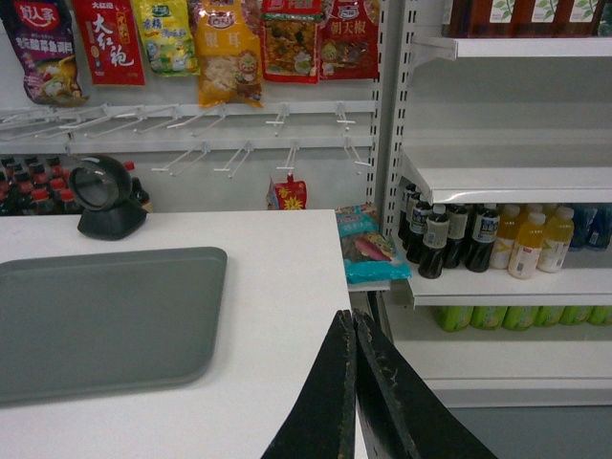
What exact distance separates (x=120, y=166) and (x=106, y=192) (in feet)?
0.162

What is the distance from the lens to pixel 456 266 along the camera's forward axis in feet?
3.500

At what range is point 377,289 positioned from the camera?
37.58 inches

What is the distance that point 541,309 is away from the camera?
3.833 ft

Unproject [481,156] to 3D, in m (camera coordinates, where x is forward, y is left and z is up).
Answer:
(1.026, -0.451, 0.219)

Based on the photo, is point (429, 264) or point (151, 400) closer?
point (151, 400)

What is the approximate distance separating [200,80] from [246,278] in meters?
0.669

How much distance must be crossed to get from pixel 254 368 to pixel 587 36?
871 millimetres

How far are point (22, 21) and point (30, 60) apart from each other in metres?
0.084

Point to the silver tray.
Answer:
[101,320]

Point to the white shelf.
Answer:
(508, 176)

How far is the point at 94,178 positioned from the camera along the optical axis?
0.616 metres

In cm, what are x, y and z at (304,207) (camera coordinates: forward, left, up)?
(115.9, 2.6, 9.3)

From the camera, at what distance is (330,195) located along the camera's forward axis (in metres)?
1.189

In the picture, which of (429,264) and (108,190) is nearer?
(108,190)

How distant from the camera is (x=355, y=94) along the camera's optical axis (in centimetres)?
104.4

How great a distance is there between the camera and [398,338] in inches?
47.49

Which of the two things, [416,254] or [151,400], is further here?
[416,254]

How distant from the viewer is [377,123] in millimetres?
1089
